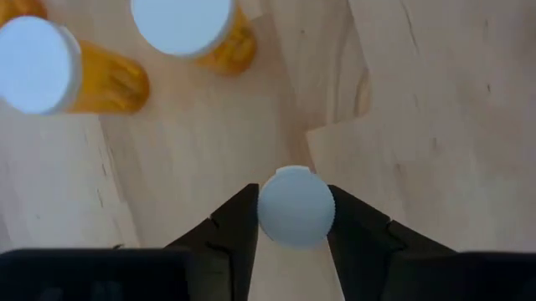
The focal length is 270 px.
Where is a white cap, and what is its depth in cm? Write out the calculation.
Pixel: (39, 50)
Endpoints: (40, 18), (40, 114)
Apparent size = 114 - 18 = 96 px
Real size: about 4.4 cm
Distance = focal length * real size / apparent size = 270 * 4.4 / 96 = 12.4 cm
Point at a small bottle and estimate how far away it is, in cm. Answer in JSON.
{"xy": [62, 75], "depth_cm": 12.4}
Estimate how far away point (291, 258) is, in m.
0.185
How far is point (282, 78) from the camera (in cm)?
17.6
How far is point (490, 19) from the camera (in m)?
0.155
